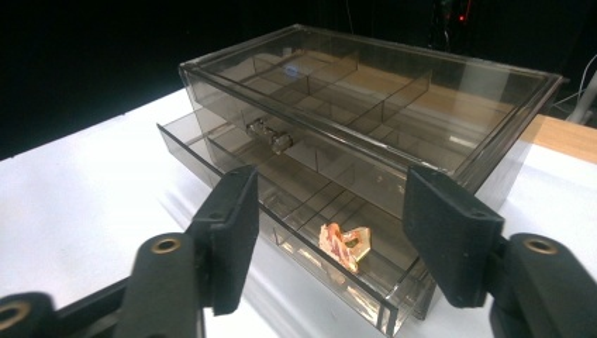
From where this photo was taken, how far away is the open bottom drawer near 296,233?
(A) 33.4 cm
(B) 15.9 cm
B
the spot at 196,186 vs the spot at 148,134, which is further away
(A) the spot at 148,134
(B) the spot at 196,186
A
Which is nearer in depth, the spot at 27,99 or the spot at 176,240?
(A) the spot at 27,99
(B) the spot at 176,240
B
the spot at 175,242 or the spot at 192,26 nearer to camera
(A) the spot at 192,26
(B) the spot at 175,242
B
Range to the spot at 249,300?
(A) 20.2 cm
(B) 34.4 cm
A
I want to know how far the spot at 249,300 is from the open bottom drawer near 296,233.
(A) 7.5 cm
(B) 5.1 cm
A
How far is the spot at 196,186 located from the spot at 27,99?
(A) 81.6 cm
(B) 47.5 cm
A
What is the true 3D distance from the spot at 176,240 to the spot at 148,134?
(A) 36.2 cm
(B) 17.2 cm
A
